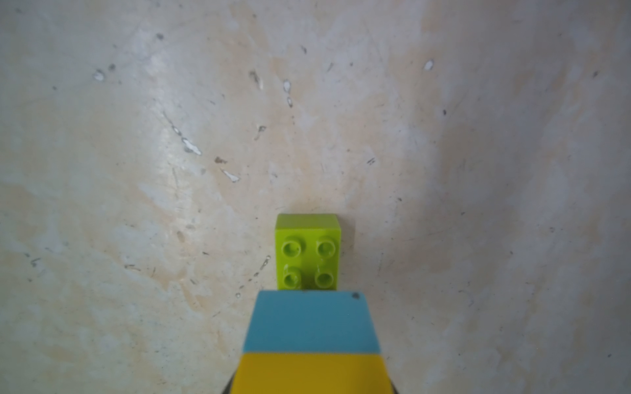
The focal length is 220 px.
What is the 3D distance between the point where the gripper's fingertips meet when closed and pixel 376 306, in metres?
0.067

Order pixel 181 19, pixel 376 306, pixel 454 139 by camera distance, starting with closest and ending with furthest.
pixel 181 19 → pixel 454 139 → pixel 376 306

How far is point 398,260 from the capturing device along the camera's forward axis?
0.135 meters

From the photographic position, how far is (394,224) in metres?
0.126

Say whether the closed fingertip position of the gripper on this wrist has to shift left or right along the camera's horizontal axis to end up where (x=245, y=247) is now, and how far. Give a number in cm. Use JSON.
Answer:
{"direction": "left", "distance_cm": 3.8}

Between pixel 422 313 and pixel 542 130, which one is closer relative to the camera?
pixel 542 130

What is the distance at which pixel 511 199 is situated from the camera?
0.125m

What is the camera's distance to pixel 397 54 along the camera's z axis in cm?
9.7

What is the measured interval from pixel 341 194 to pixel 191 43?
91mm

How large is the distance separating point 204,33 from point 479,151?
13.9 centimetres

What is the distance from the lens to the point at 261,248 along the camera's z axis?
126 millimetres

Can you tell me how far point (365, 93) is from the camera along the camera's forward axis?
10.2 cm

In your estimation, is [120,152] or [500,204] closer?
[120,152]

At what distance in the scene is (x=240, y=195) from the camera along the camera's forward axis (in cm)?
11.5

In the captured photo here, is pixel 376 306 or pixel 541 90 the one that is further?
pixel 376 306

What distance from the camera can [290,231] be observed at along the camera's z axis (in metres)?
0.103

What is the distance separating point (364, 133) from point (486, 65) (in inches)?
2.41

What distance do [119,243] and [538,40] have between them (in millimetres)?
226

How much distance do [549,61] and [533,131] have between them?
2.9 centimetres

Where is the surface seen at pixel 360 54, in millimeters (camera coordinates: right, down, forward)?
(22, -62, 96)

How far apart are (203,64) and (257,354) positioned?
105mm

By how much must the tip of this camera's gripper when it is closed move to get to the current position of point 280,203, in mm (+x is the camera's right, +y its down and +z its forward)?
(-17, -52, 22)

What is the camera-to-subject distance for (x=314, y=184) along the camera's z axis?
0.115 m

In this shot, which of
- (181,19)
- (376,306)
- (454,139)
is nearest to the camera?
(181,19)

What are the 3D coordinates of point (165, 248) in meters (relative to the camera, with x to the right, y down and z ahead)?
(-0.081, 0.022, 0.123)

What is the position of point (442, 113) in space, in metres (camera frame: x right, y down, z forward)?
(0.064, -0.042, 0.107)

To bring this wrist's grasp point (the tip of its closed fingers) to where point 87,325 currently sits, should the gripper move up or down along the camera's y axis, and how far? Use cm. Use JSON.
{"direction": "down", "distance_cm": 1.9}
